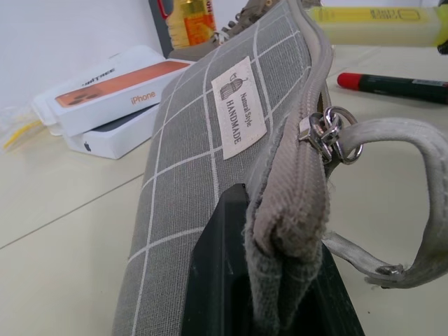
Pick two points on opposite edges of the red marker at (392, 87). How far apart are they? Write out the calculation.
Real size ≈ 1.9 cm
Edge pixels: (391, 95), (394, 77)
Size in the image = √((394 − 391)² + (95 − 77)²) = 18 px
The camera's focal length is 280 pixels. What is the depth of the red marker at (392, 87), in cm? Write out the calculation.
Distance = focal length × real size / size in the image = 280 × 1.9 / 18 = 29.6 cm
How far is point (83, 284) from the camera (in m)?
0.151
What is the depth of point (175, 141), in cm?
14.5
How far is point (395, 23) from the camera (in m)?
0.176
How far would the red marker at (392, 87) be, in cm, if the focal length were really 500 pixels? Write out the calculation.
Distance = focal length × real size / size in the image = 500 × 1.9 / 18 = 52.8 cm
